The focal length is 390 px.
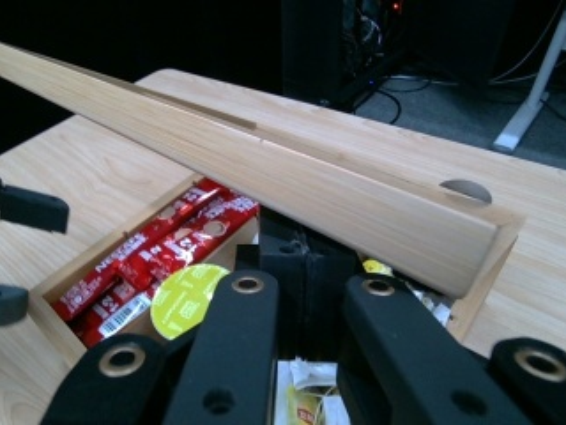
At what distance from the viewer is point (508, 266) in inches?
12.54

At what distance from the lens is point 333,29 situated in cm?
140.1

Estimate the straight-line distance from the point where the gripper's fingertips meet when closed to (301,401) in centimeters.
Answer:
11.2

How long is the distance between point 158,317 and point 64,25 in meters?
0.942

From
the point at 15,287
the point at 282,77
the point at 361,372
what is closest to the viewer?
the point at 361,372

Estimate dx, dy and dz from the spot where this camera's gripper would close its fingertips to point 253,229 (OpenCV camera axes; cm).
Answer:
(-2.3, 0.6, 16.8)

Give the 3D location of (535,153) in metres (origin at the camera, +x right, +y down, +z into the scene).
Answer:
(0.878, -0.207, 1.391)

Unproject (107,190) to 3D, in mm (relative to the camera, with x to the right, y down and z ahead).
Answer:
(-206, -26, 438)

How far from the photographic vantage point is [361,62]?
1720mm

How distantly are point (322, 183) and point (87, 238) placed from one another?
373 mm

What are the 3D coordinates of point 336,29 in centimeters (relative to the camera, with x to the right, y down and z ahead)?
(19.3, -66.2, 139.8)

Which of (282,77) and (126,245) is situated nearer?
(126,245)

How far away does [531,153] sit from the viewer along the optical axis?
54.82 inches

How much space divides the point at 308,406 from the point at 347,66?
166.2 centimetres

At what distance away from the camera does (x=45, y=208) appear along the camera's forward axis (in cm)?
22.5

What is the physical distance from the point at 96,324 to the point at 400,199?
246 mm

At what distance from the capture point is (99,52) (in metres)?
0.961

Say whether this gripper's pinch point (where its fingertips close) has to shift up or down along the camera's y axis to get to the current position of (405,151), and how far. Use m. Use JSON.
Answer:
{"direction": "up", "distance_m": 0.075}

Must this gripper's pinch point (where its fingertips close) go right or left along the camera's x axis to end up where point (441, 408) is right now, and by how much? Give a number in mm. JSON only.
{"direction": "right", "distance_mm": 17}

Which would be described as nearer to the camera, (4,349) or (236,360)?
(236,360)

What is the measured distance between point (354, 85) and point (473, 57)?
452 mm

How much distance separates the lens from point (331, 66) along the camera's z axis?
1502 mm

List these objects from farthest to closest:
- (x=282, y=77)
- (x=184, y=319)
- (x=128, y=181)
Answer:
(x=282, y=77)
(x=128, y=181)
(x=184, y=319)

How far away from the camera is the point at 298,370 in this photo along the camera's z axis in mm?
200

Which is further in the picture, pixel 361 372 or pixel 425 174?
pixel 425 174

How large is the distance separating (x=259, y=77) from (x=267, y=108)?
100.9cm

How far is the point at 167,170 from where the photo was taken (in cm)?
45.3
